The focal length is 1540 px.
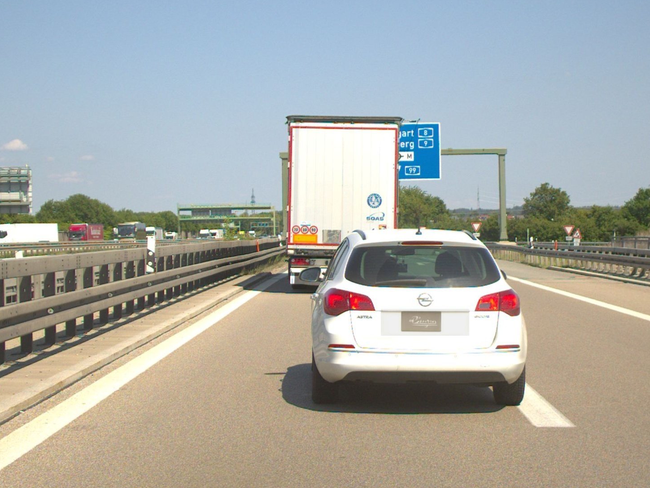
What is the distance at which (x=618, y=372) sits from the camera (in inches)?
637

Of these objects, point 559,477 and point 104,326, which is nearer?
point 559,477

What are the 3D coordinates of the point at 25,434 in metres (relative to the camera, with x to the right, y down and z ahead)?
(-2.14, 1.35, 10.98)

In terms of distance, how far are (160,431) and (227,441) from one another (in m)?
0.67

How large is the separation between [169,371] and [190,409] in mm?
3264

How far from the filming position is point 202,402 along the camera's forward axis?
42.8 ft

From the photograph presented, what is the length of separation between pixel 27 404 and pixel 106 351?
508 cm

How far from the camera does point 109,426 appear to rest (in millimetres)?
11493

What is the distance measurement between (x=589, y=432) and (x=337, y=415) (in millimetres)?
1926

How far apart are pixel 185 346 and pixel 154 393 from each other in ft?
17.5

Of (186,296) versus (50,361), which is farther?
(186,296)

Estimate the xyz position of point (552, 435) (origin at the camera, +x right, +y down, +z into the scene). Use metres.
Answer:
(1.67, 1.39, 11.27)

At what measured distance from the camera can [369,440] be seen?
1092 cm

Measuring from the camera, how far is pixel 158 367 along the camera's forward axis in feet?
53.5

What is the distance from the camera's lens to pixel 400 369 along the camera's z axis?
1133 cm

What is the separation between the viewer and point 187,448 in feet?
34.3

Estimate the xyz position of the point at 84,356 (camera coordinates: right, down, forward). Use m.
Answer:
(-2.59, 1.20, 16.53)

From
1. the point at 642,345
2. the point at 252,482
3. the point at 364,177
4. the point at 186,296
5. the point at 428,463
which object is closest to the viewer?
the point at 252,482

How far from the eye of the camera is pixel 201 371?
15936mm

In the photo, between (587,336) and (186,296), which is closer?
(587,336)

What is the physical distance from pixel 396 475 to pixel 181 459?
1.47m

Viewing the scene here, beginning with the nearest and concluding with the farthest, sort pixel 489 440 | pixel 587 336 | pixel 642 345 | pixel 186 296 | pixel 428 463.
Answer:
1. pixel 428 463
2. pixel 489 440
3. pixel 642 345
4. pixel 587 336
5. pixel 186 296

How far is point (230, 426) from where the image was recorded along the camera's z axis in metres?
11.7
